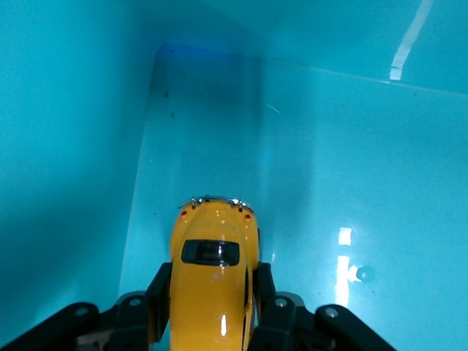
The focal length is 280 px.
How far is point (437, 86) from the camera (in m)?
0.158
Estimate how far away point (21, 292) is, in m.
0.114
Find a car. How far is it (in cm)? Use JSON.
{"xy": [213, 248], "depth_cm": 13.5}
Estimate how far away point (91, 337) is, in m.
0.103
